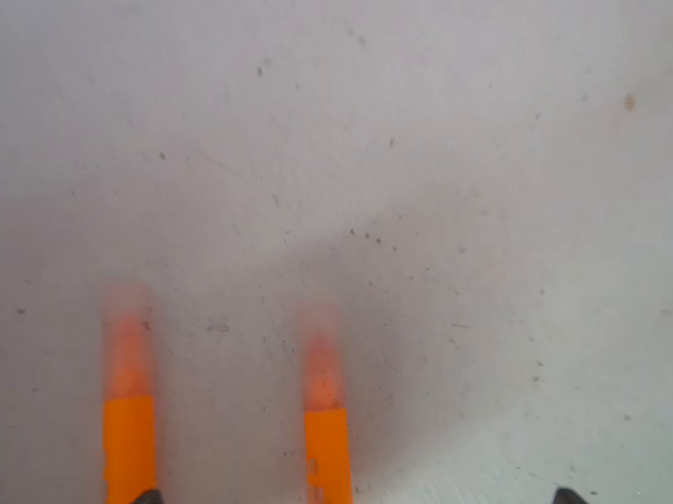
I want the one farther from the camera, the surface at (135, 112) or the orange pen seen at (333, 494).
The surface at (135, 112)
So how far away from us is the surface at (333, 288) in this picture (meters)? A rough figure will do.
0.17 meters
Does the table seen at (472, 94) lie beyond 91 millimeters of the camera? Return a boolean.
True
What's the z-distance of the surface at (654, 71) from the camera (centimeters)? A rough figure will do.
23 centimeters
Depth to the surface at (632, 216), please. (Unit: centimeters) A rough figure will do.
20 centimeters
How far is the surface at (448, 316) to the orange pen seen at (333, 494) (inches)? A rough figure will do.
3 inches
